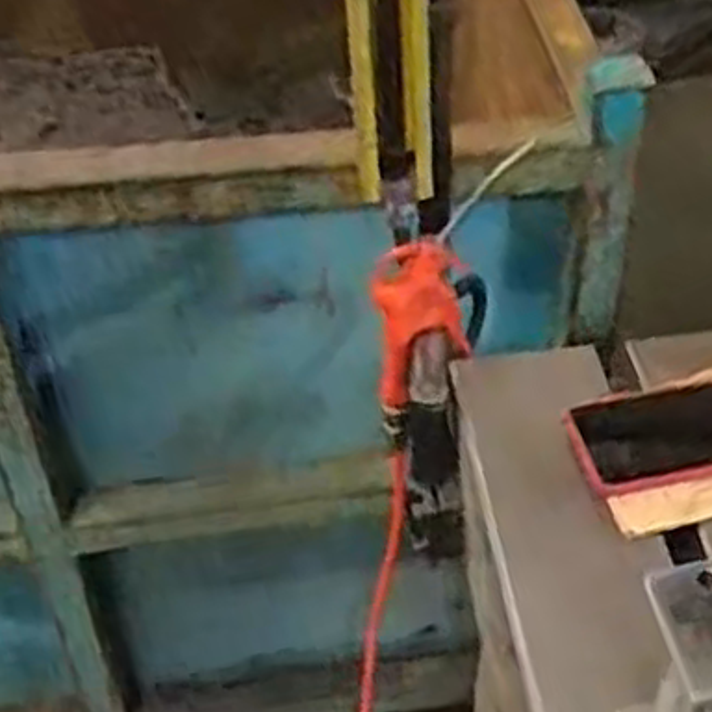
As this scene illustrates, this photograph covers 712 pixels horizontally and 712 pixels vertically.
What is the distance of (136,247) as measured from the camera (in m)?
1.124

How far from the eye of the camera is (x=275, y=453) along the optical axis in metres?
1.373

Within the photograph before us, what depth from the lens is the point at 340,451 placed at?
1375 millimetres

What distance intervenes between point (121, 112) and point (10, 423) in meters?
0.899

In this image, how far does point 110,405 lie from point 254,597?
1.227 feet

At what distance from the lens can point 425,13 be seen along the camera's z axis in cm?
86.0

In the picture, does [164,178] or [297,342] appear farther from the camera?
[297,342]

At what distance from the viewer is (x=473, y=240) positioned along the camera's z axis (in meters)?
1.190

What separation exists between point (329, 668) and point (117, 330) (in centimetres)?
66.1

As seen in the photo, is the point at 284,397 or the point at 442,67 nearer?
the point at 442,67

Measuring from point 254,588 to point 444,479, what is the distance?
698 millimetres

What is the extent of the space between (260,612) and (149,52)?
0.912 metres

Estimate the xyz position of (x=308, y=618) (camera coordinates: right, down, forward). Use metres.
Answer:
(-0.061, 0.336, 1.595)

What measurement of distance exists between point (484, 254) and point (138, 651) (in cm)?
77.5

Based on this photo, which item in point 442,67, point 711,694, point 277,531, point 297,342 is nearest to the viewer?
point 711,694

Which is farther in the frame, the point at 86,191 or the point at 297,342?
the point at 297,342

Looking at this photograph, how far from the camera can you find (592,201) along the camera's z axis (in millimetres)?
1136

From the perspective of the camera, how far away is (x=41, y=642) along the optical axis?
1458mm

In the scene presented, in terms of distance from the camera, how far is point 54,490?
1.351m

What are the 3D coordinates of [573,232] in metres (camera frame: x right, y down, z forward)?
(0.206, -0.117, 1.179)

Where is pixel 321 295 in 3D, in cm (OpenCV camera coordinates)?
(-3.2, -5.7, 119.4)

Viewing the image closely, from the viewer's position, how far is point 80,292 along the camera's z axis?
46.28 inches

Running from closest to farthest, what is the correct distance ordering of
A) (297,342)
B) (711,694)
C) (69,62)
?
(711,694) → (297,342) → (69,62)
